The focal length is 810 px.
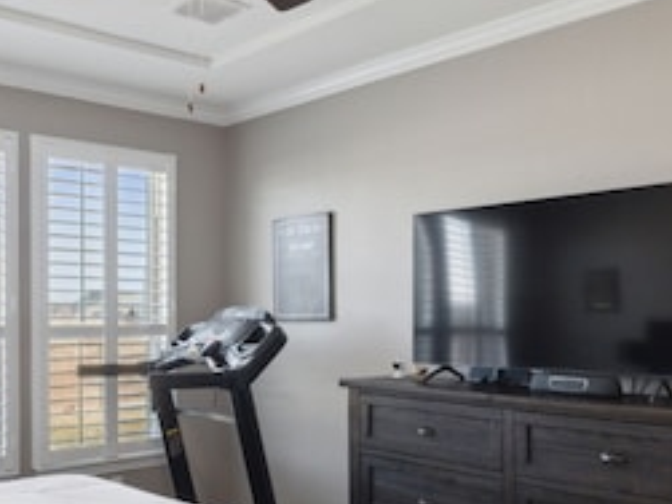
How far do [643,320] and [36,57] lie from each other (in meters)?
3.07

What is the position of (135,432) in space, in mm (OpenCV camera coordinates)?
(-1212, 1089, 4703)

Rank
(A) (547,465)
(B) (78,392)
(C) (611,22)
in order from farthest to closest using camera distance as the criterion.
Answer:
(B) (78,392), (C) (611,22), (A) (547,465)

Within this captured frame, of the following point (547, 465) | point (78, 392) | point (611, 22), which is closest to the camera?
point (547, 465)

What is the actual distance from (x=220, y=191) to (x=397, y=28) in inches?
73.4

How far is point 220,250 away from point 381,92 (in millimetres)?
1526

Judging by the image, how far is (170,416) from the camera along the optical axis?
396 cm

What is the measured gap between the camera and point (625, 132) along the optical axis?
3.67 m

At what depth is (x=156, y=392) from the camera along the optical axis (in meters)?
3.89

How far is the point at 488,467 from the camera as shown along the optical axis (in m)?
3.27

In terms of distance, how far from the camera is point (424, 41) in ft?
13.8

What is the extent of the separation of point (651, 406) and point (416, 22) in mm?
1961

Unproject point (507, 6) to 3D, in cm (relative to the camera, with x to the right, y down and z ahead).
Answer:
(69, -104, 379)

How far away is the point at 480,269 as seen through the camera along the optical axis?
369cm

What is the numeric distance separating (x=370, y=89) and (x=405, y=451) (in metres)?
2.04

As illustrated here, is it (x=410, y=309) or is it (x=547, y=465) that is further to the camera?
(x=410, y=309)

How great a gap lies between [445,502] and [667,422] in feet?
3.14

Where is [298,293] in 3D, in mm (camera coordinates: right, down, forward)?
(-244, 252, 4847)

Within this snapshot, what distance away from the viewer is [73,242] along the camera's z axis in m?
4.47

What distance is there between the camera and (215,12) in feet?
12.2

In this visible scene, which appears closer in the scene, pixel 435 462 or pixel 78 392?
pixel 435 462

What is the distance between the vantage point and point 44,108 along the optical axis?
14.5 ft
